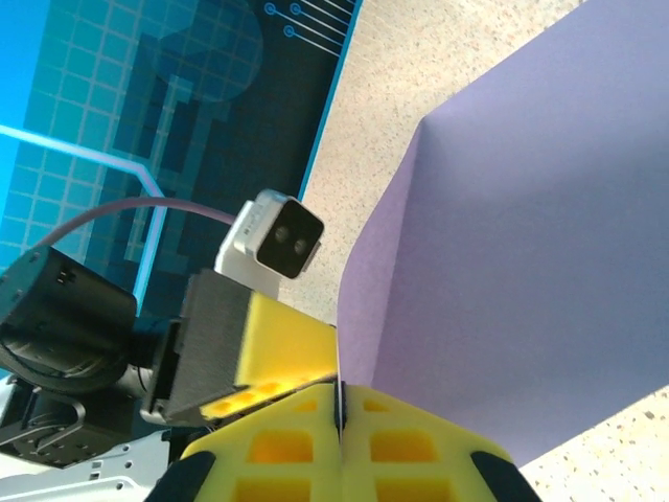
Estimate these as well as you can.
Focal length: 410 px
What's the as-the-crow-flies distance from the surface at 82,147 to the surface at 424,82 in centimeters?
49.9cm

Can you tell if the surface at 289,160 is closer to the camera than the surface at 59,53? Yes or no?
no

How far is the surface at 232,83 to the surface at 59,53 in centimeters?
23.9cm

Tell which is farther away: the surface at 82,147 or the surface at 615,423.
the surface at 82,147

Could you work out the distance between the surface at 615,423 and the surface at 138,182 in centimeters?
65.8cm

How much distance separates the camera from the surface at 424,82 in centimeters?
44.4cm

